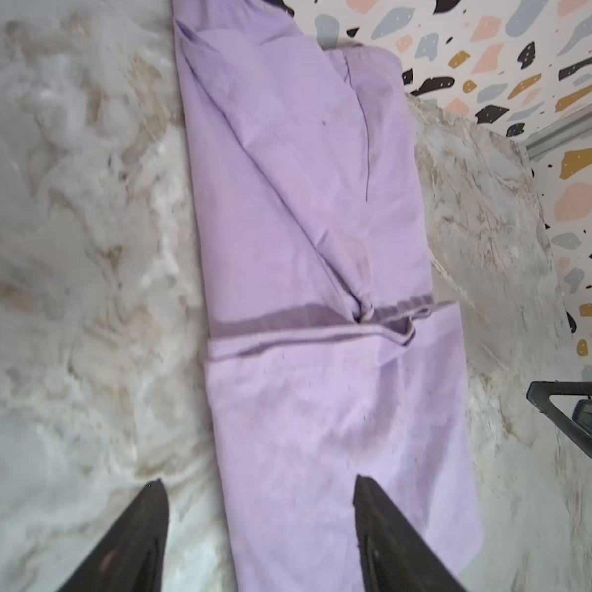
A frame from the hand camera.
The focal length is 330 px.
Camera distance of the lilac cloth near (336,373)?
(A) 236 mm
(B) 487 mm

(A)

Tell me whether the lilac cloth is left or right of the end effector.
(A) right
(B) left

(A)

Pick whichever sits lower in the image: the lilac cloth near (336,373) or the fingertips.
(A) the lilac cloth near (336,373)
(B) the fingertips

(B)

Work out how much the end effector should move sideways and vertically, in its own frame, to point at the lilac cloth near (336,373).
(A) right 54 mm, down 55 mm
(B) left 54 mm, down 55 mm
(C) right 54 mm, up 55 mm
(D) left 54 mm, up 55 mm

(A)

